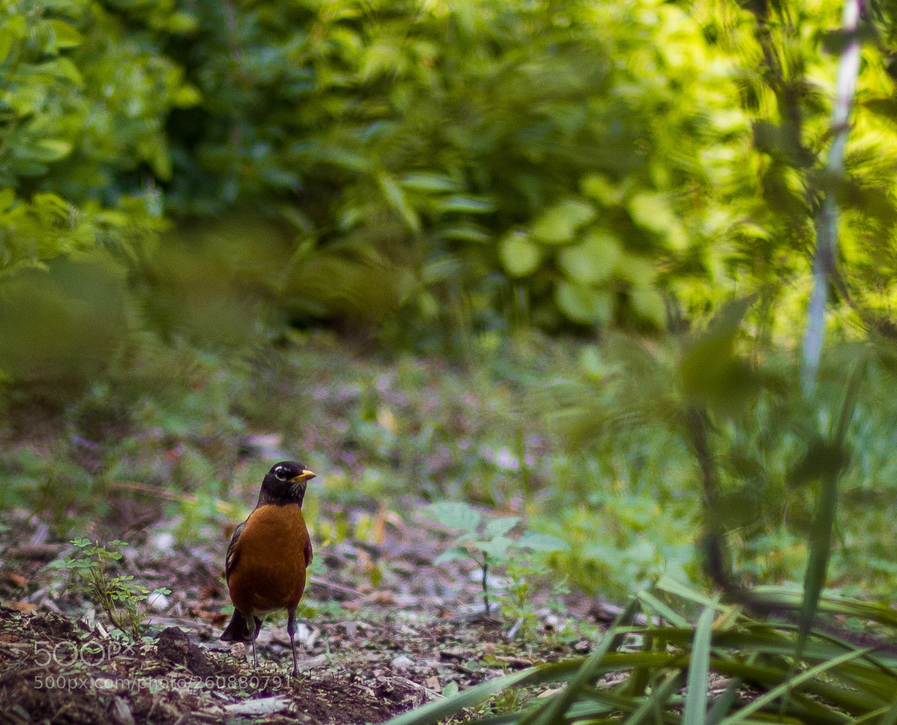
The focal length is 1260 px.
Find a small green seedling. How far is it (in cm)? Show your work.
Location: (488, 540)
Edge pixels: (427, 511), (569, 549)
Apparent size = √((569 - 427)² + (549 - 511)²) = 147 px
Real size ≈ 14.5 cm
Depth = focal length × real size / apparent size = 1260 × 14.5 / 147 = 124.3 cm
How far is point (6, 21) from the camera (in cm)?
109.2
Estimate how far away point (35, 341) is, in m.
0.598
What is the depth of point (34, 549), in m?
1.318
